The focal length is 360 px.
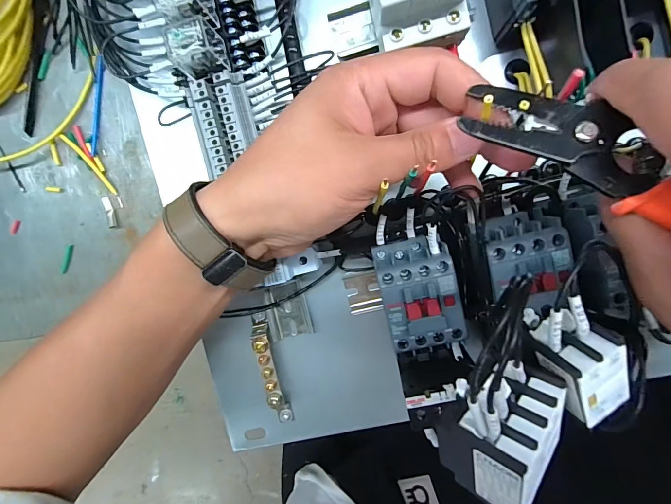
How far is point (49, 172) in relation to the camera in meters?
0.325

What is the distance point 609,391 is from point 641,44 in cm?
25.1

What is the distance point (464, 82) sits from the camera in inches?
6.47

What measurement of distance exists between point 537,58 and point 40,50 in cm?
39.8

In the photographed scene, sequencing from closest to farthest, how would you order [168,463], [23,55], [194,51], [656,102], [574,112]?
[656,102] < [574,112] < [194,51] < [23,55] < [168,463]

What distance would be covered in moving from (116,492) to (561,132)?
1371 millimetres

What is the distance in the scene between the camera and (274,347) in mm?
306

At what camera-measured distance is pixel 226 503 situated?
103.7cm

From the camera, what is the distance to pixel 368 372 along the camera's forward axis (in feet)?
0.998

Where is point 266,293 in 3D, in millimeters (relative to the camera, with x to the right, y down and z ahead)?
(-58, 34, 301)

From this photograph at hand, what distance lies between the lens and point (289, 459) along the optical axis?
0.537 m

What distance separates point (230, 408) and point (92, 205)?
8.67 inches

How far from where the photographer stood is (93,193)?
32.2 centimetres

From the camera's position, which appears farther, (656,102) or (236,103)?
(236,103)

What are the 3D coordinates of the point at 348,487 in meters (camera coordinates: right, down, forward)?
(0.013, 0.226, 0.345)

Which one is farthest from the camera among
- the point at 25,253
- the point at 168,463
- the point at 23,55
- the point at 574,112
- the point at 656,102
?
the point at 168,463

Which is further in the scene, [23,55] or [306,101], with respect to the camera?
[23,55]

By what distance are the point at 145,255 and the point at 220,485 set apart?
1110 mm

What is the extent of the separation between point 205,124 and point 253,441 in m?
0.268

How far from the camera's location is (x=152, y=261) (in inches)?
7.50

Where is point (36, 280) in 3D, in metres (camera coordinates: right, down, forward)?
(-0.281, 0.027, 0.337)

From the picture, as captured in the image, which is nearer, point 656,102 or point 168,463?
point 656,102

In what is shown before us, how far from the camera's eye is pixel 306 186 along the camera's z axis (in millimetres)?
163
